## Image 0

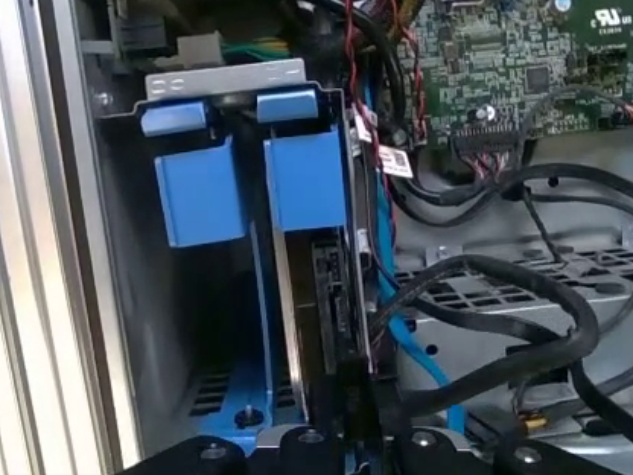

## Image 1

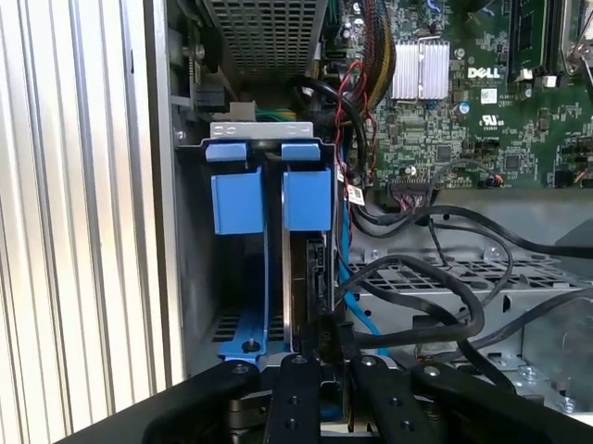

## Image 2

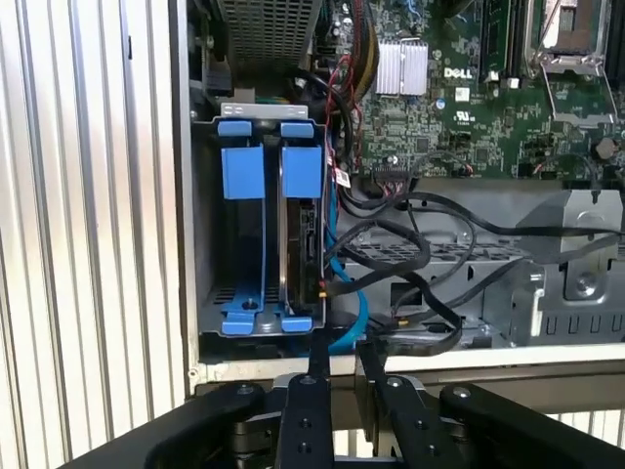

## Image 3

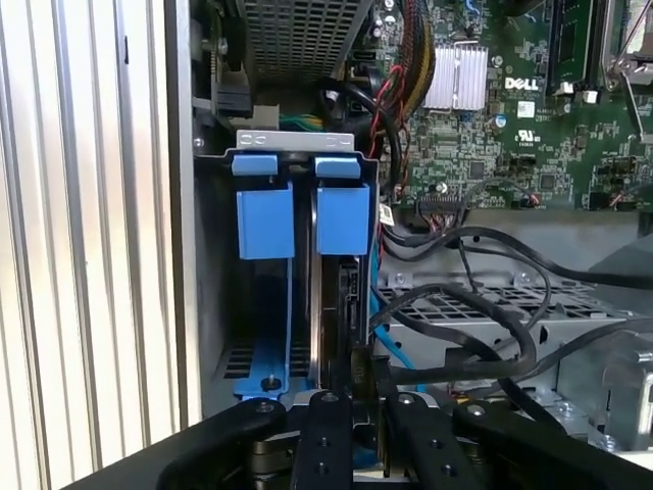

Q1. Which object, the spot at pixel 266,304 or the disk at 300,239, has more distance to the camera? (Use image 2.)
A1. the spot at pixel 266,304

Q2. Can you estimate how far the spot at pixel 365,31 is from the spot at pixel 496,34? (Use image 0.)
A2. 11.0 centimeters

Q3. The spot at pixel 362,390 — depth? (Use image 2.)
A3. 11.9 centimeters

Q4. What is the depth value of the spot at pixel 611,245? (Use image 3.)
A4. 34.5 centimeters

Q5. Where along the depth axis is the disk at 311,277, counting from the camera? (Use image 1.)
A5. 17.1 centimeters

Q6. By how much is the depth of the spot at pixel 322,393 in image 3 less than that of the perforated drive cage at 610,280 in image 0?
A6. 14.9 centimeters

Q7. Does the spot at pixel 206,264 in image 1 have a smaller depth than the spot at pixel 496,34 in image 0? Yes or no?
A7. yes

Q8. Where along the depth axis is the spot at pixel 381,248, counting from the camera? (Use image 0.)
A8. 23.8 centimeters

